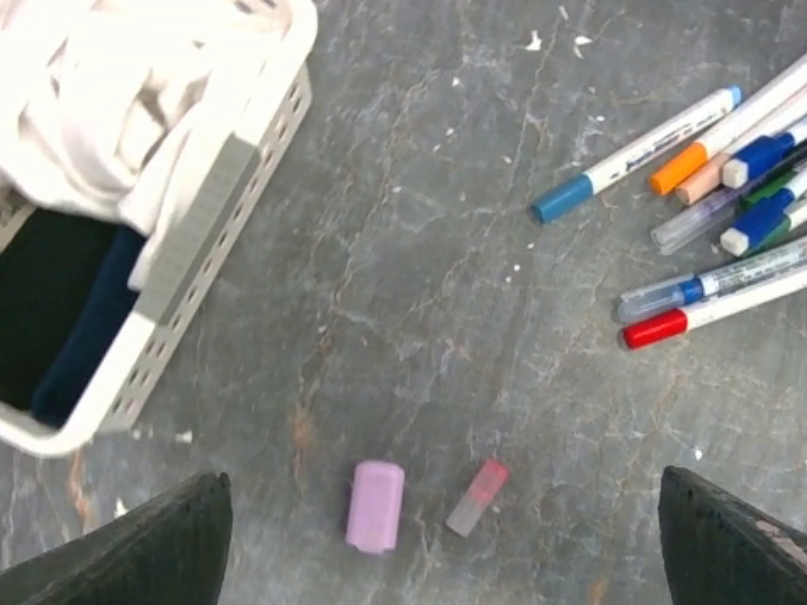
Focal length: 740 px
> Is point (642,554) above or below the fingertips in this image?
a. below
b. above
a. below
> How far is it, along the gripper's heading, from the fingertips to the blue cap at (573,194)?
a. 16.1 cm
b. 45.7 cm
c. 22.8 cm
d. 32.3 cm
c. 22.8 cm
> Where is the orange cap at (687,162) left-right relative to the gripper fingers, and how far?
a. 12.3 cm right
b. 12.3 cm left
a. 12.3 cm right
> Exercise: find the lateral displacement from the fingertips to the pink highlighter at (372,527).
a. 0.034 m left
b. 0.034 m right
a. 0.034 m left
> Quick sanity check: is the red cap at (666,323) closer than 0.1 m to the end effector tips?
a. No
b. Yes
a. No
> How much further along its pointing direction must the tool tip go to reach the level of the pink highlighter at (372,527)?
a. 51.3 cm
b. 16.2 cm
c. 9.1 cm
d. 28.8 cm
c. 9.1 cm
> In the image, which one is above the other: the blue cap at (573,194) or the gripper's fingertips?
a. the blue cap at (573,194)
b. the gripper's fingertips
a. the blue cap at (573,194)
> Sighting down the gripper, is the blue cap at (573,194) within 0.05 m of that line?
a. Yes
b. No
b. No
